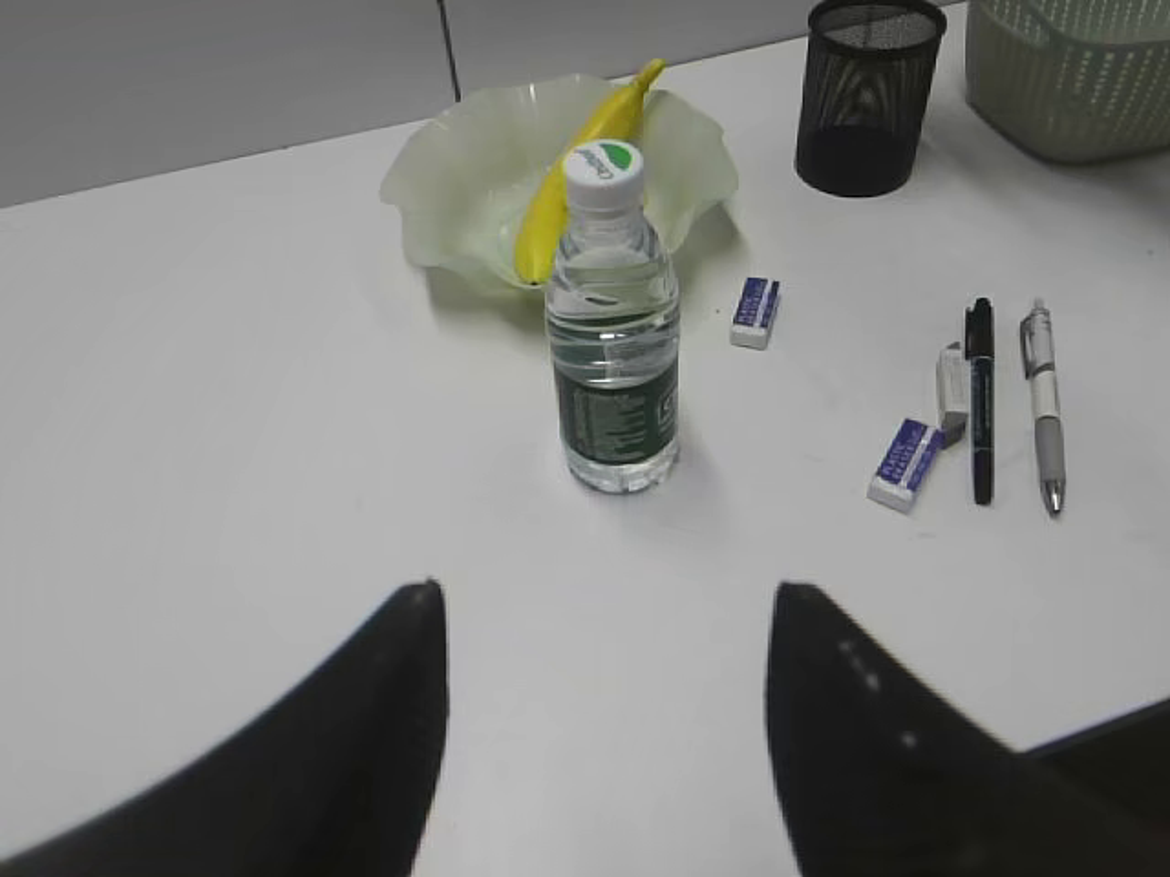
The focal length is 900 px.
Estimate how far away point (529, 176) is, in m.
0.624
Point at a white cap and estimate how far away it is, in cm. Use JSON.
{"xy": [604, 169], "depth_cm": 33.2}
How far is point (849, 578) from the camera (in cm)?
40.4
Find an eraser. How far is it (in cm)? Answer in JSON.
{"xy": [916, 446], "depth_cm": 43.8}
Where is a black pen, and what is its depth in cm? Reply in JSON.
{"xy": [980, 324], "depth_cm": 49.1}
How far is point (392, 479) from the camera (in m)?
0.461
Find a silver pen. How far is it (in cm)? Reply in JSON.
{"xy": [1037, 348], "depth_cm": 48.6}
